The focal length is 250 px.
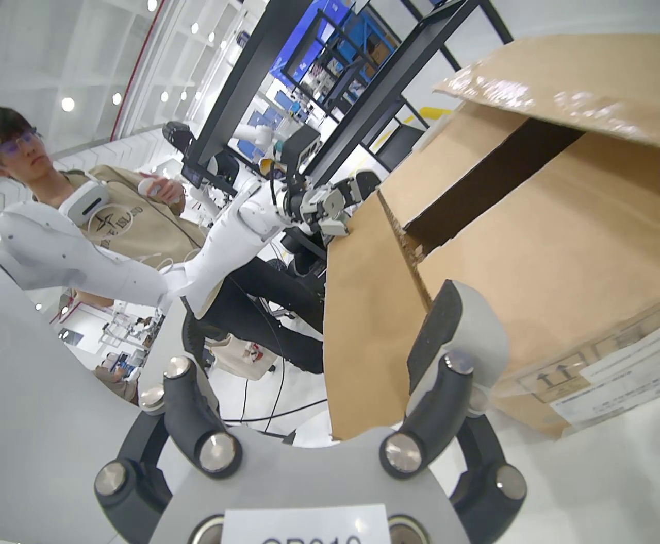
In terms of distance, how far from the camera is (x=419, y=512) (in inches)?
1.86

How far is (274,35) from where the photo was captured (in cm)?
60.8

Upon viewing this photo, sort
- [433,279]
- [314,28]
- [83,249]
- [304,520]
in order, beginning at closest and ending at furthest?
[304,520], [433,279], [83,249], [314,28]

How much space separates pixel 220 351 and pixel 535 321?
4.173ft

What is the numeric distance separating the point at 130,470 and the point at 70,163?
517.9cm

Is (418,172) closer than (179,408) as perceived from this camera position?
No

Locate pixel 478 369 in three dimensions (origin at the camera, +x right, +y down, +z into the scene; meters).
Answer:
(0.051, 0.030, 0.077)

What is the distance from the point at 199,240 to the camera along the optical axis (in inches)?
34.83

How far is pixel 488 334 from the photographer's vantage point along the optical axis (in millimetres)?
78

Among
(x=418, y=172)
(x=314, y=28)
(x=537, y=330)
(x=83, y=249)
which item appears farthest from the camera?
(x=314, y=28)

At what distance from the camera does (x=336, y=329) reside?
25.0 cm

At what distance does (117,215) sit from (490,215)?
979 mm

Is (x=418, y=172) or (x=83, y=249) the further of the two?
(x=83, y=249)

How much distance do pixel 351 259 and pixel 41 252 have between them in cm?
46.0

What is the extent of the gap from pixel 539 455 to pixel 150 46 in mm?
6205

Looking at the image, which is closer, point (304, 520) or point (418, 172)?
point (304, 520)

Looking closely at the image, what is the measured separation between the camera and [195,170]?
0.691 metres

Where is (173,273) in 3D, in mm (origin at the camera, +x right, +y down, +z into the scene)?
(-311, 2, 535)

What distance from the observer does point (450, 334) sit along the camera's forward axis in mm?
80

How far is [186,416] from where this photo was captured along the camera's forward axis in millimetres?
66

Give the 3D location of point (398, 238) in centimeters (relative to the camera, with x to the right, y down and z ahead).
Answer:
(8.4, -3.5, 25.9)

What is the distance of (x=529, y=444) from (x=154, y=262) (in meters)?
0.934

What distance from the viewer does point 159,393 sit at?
0.077m
